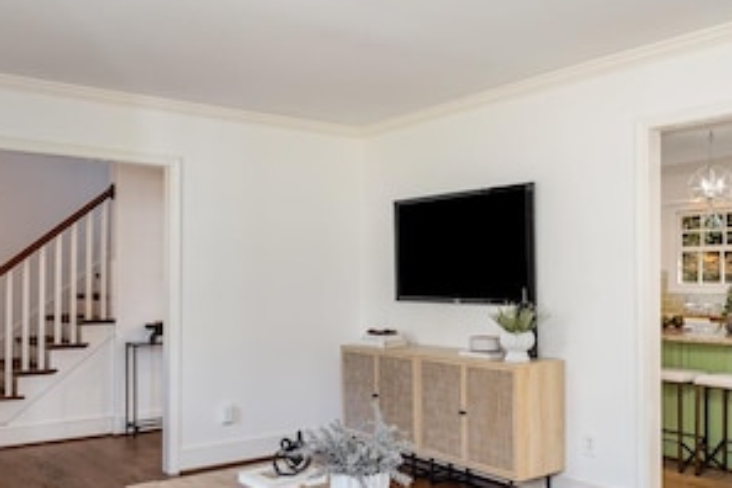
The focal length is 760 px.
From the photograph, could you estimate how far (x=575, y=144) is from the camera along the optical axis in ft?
14.2

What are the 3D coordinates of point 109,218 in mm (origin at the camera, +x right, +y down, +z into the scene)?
(-2186, -207, 6410)

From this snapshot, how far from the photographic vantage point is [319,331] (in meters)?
5.59

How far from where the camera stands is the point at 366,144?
5.87 meters

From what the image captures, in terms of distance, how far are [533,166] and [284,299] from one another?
78.0 inches

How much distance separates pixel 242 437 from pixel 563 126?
291 centimetres

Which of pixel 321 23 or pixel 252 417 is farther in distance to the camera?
pixel 252 417

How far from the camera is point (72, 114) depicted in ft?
15.0

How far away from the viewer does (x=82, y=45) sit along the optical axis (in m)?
3.77

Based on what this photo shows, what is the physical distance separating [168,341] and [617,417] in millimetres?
2758

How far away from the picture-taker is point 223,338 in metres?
5.10

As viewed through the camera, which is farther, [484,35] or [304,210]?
[304,210]

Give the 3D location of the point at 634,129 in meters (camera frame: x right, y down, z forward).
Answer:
(1.38, -0.58, 4.02)

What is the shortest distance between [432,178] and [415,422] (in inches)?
65.1

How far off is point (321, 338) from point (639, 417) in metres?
2.43

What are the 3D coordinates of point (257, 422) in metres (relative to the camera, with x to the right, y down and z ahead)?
(-0.77, 1.27, 5.24)

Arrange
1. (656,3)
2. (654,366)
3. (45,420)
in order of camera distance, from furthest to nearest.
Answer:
(45,420), (654,366), (656,3)

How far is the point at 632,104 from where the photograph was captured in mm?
4057

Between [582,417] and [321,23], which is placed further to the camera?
[582,417]

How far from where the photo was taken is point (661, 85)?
3.93m

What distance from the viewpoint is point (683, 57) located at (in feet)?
12.6

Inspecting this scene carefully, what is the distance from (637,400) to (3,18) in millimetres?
3557

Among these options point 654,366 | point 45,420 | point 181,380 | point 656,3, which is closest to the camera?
point 656,3
